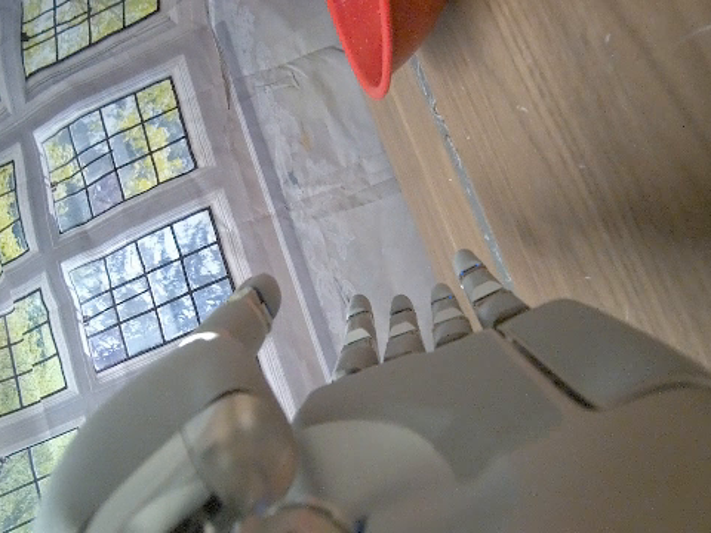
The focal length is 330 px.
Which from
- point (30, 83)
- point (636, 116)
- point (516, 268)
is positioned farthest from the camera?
point (30, 83)

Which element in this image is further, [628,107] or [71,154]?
[71,154]

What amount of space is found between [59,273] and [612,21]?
0.740 metres

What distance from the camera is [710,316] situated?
108mm

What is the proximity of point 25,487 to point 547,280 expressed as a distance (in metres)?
0.838

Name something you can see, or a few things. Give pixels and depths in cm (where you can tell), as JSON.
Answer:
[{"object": "bowl", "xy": [381, 34]}, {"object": "desk", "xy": [627, 163], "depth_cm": 11.7}]

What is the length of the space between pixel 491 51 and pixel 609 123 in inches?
3.08

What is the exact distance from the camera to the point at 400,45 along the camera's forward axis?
0.166 meters

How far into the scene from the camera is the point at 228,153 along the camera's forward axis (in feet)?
1.783

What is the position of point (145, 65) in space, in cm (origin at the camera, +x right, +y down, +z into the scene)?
(-36.2, -31.8, 57.5)

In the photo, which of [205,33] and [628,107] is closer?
[628,107]

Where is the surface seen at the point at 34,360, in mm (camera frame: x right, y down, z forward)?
(-560, 151, 565)

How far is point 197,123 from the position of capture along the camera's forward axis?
21.74 inches

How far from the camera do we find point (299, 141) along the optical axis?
545mm

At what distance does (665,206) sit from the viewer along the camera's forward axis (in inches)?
4.30

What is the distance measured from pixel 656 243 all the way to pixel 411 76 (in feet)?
0.797

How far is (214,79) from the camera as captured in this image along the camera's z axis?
1.841ft

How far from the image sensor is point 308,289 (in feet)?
1.686
